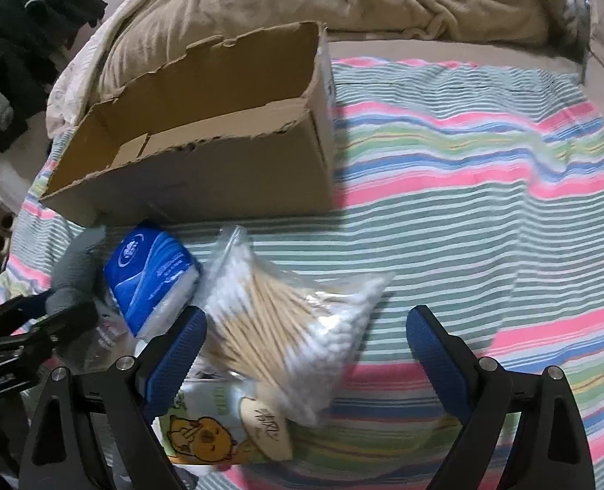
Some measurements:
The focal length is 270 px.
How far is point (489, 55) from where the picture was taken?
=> approx. 243 millimeters
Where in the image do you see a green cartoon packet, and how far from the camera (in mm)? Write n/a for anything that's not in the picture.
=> (222, 426), 101 millimeters
